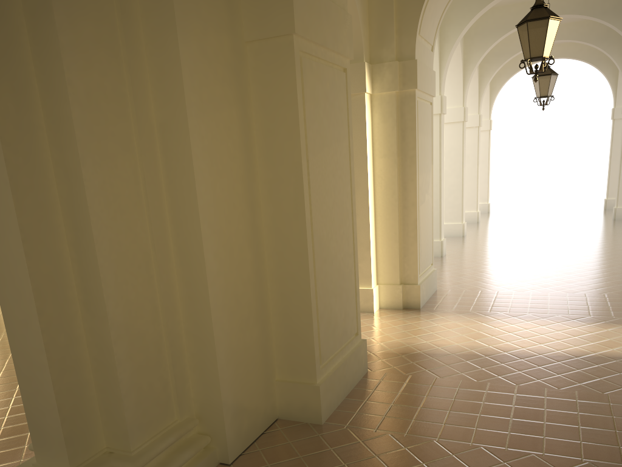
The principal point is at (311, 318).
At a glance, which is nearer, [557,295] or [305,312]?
[305,312]

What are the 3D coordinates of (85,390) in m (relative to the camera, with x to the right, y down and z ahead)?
(-1.67, 0.54, 3.95)

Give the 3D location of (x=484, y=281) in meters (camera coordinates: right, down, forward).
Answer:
(3.60, -0.77, 11.03)

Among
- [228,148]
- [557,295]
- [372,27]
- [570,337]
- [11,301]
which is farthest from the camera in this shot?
[557,295]

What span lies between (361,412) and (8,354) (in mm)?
5939

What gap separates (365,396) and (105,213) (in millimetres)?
3419

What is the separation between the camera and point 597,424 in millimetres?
5001

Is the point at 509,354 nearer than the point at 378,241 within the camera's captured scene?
Yes

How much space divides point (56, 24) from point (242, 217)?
196cm

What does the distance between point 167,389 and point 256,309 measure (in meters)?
1.13

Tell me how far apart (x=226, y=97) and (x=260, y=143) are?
1.83 feet

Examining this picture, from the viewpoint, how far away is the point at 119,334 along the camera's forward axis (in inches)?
153

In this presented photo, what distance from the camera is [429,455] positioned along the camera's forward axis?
467cm

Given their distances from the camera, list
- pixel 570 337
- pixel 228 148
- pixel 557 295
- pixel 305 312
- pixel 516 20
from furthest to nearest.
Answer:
pixel 516 20, pixel 557 295, pixel 570 337, pixel 305 312, pixel 228 148

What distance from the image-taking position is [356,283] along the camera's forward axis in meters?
6.24

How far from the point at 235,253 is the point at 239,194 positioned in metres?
0.52

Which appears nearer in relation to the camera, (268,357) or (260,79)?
(260,79)

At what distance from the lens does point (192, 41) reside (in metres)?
3.94

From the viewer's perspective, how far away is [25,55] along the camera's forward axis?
3.37 m

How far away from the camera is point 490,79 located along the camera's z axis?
19.5 meters

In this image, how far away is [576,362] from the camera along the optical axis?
650 cm

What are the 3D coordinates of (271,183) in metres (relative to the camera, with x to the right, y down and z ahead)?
(-0.36, -1.24, 4.90)

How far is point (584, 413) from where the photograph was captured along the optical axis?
17.1 ft
